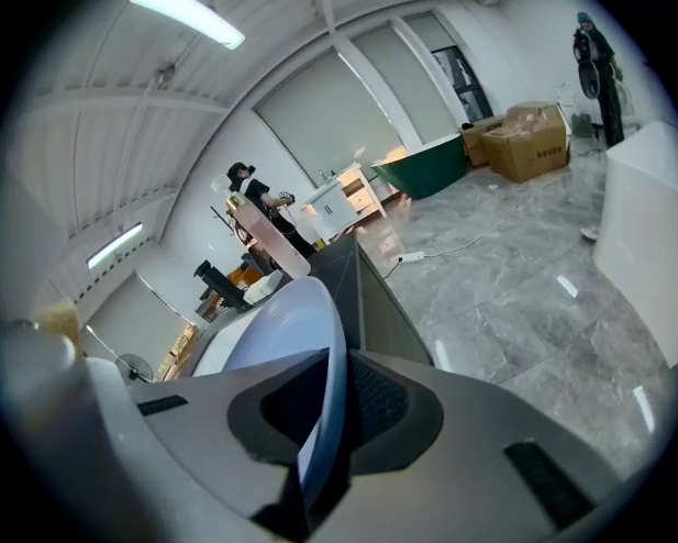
Query: Could you figure out which of the spot at pixel (311, 163) and the spot at pixel (471, 235) is farther away?
Result: the spot at pixel (311, 163)
Query: Guess how far the spot at pixel (214, 147) is from the lens.
Result: 2.06 m
Query: Depth reading at the spot at pixel (221, 150)?
Result: 2.09 m
Query: Is the spot at pixel (464, 258) more in the foreground than the spot at pixel (460, 150)? Return a boolean.
Result: true
Query: What depth would a depth sensor at the camera report for the spot at pixel (433, 231)?
Result: 1.38 m
